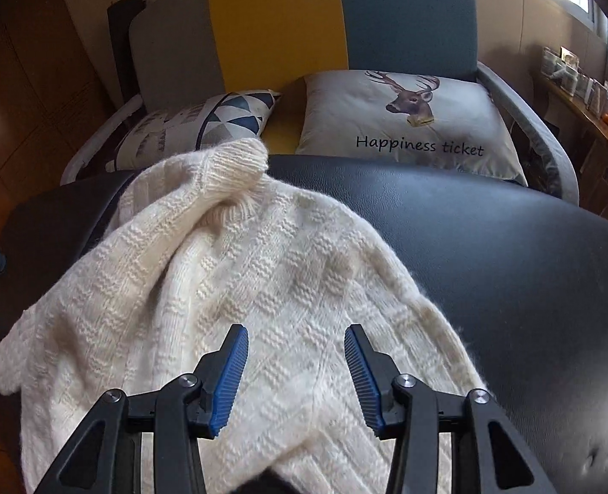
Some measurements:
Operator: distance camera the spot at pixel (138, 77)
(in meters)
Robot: 0.678 m
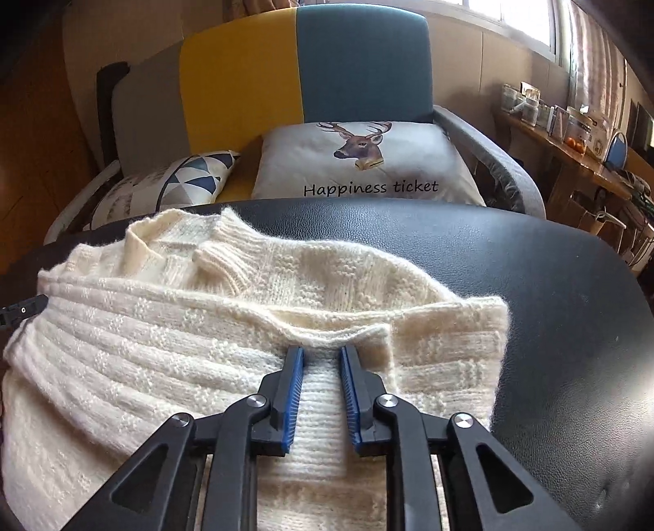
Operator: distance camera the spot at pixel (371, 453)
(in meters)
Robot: 0.063 m
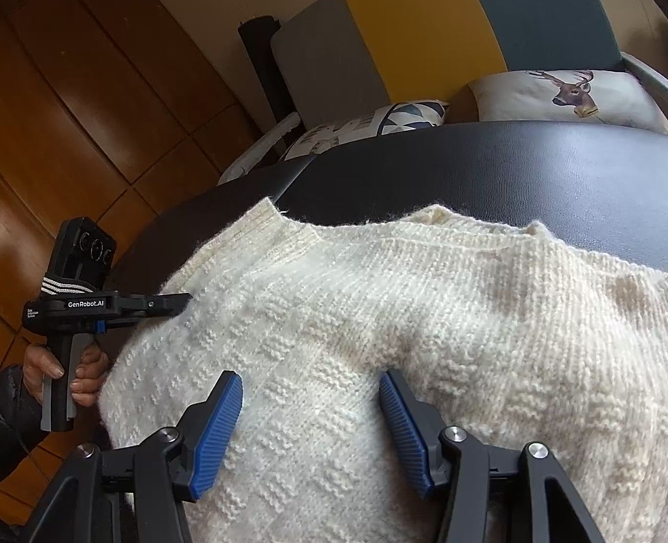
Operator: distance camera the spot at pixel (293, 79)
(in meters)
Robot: 0.939 m
